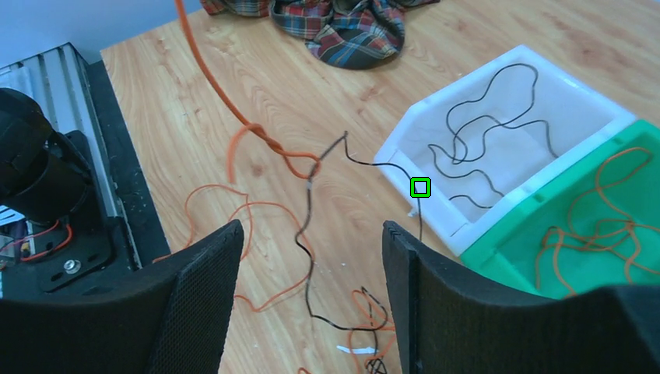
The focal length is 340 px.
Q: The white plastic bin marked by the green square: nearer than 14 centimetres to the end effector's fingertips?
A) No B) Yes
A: A
